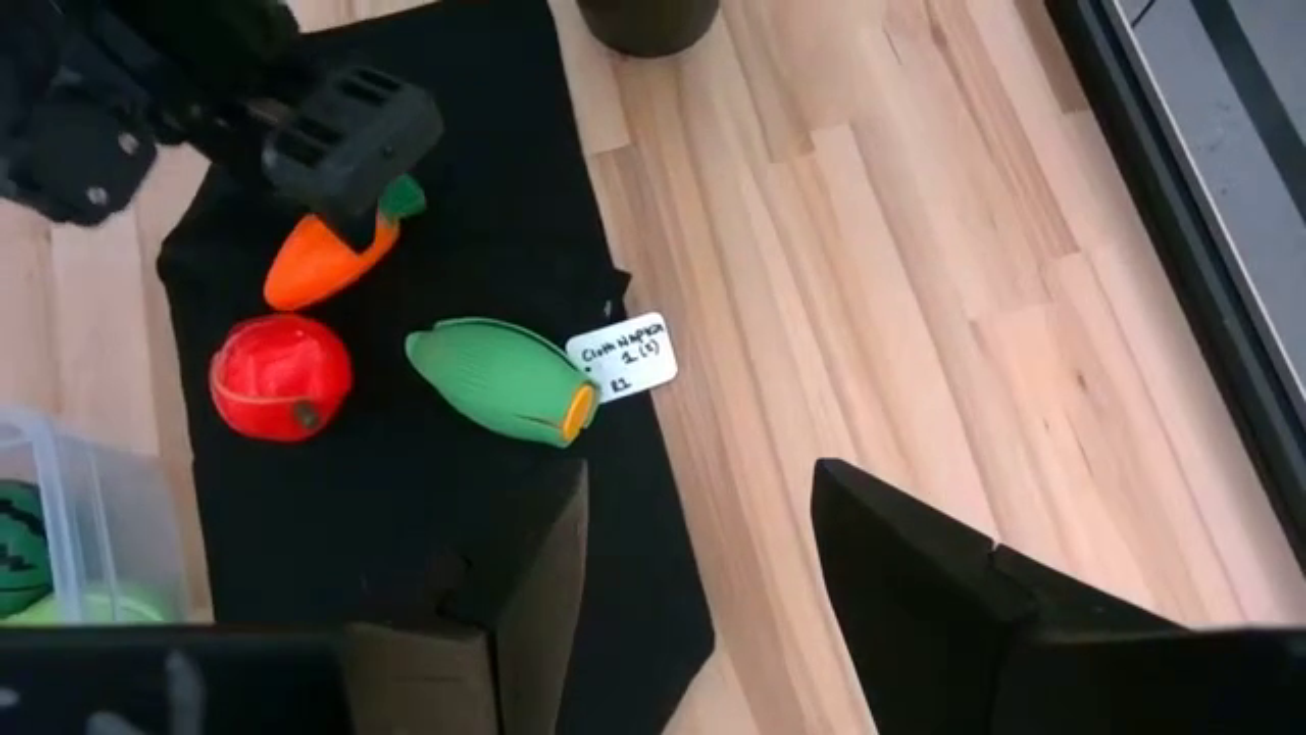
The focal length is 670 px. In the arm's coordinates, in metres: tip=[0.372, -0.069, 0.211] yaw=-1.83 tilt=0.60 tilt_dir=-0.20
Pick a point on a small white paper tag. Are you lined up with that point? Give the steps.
Small white paper tag: at (621, 356)
Where the gripper would land if lowered straight down: (683, 521)
Offset right in the image ~ -0.030 m
Offset up in the image ~ 0.079 m
Image right, in the arm's axes = (cos(yaw), sin(yaw)) = (cos(-1.83), sin(-1.83)) = (-0.256, -0.967)
Image up, in the arm's axes = (-sin(yaw), cos(yaw)) = (0.967, -0.256)
Move = offset right * image right + offset up * image up = -0.030 * (-0.256, -0.967) + 0.079 * (0.967, -0.256) = (0.084, 0.009) m
Target = tip + move = (0.372, -0.069) + (0.084, 0.009) = (0.456, -0.060) m
Distance to move = sqrt(0.084**2 + 0.009**2) = 0.084 m
Lined up (within 0.02 m)? 0.084 >= 0.02, so no
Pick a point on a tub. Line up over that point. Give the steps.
Tub: at (49, 519)
Where the gripper would land if lowered straight down: (683, 521)
Offset right in the image ~ -0.243 m
Offset up in the image ~ -0.003 m
Image right, in the arm's axes = (cos(yaw), sin(yaw)) = (cos(-1.83), sin(-1.83)) = (-0.256, -0.967)
Image up, in the arm's axes = (-sin(yaw), cos(yaw)) = (0.967, -0.256)
Move = offset right * image right + offset up * image up = -0.243 * (-0.256, -0.967) + (-0.003) * (0.967, -0.256) = (0.059, 0.236) m
Target = tip + move = (0.372, -0.069) + (0.059, 0.236) = (0.431, 0.167) m
Distance to move = sqrt(0.059**2 + 0.236**2) = 0.243 m
Already lined up (within 0.02 m)? 0.243 >= 0.02, so no
